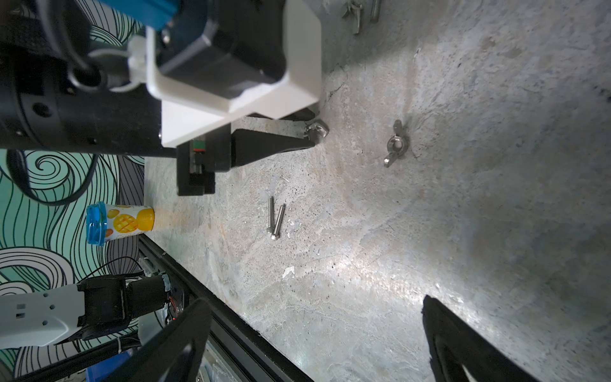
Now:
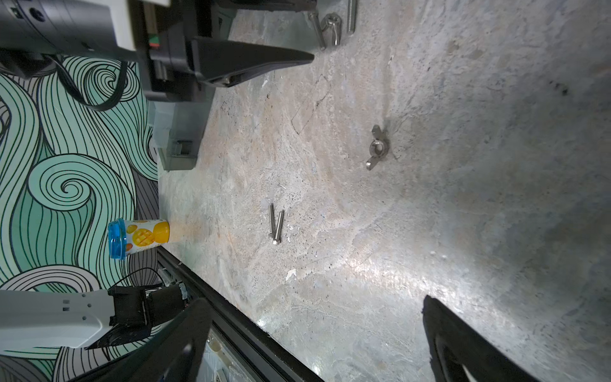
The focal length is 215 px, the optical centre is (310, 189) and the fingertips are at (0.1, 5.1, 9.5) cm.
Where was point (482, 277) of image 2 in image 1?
[502, 287]
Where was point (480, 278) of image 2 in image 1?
[501, 287]
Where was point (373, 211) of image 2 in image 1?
[385, 211]
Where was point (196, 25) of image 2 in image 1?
out of view
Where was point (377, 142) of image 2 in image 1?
[397, 138]
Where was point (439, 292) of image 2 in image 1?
[454, 299]
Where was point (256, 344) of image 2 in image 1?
[245, 343]
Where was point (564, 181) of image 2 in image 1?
[602, 192]
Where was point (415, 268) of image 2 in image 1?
[429, 273]
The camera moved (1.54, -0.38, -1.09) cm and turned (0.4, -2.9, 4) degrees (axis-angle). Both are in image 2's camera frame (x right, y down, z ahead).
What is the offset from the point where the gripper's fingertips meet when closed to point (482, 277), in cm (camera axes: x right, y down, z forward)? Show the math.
In image 1: (502, 287)
Lens distortion: small
Corrected for the turn = (502, 287) rotated by (-0.4, 2.9, -4) degrees = (530, 279)
Shift in x = 530 - 482 = 48 px
Pixels from centre = 530 - 310 = 220 px
Depth = (focal length * move right - pixels from centre * move ahead) / shift = (215 * 1.54 - 220 * (-1.09)) / 48 = (331.1 - (-239.8)) / 48 = 570.9 / 48 = 11.9 cm
Right of the camera ~ 9.5 cm
Down from the camera ~ 4.6 cm
From the fingertips = (right, down, depth) - fingertips = (9.5, 4.6, 11.9) - (0.1, 5.1, 9.5) = (9.4, -0.5, 2.4) cm
Between the fingers? no
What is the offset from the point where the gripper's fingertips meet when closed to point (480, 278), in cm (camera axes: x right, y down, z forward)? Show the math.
In image 1: (501, 287)
Lens distortion: small
Corrected for the turn = (501, 287) rotated by (-0.4, 2.9, -4) degrees = (529, 279)
Shift in x = 529 - 480 = 49 px
Pixels from centre = 529 - 310 = 219 px
Depth = (focal length * move right - pixels from centre * move ahead) / shift = (215 * 1.54 - 219 * (-1.09)) / 49 = (331.1 - (-238.71)) / 49 = 569.81 / 49 = 11.6 cm
Right of the camera ~ 9.2 cm
Down from the camera ~ 4.5 cm
From the fingertips = (right, down, depth) - fingertips = (9.2, 4.5, 11.6) - (0.1, 5.1, 9.5) = (9.1, -0.6, 2.1) cm
Between the fingers? no
